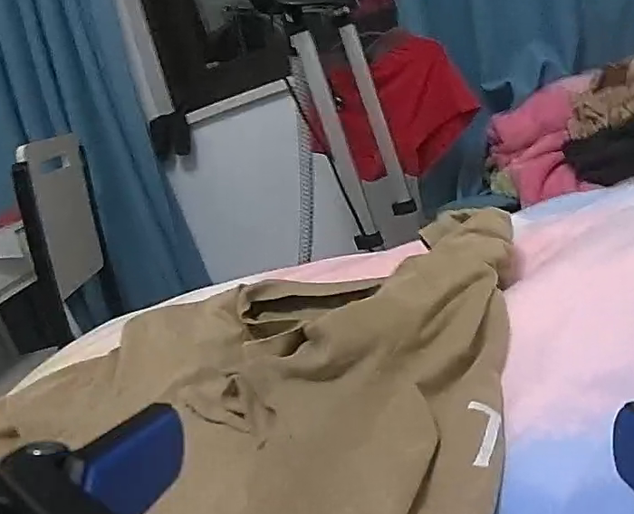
(1) I need to know which of the surface at [578, 98] and the surface at [305, 48] is farther from the camera.
Solution: the surface at [578, 98]
(2) What's the distance from my viewpoint to the surface at [540, 441]? A rough figure will do. Spell it out.
Solution: three hundred twenty-two millimetres
(3) What depth would a depth sensor at the camera report for the surface at [535, 58]? A rough figure will do. Spell it out.
Solution: one thousand four hundred fifty-two millimetres
(4) So is the surface at [244, 390] further from the camera than 300 millimetres, would you say?
Solution: yes
(5) please estimate depth for the surface at [228, 353]
A rough figure will do. Spell it out.
Solution: five hundred twenty-nine millimetres
(6) Compute the depth of the surface at [609, 126] in camera coordinates. A rough figure will do. Spell it out.
Solution: one thousand one hundred sixty-one millimetres
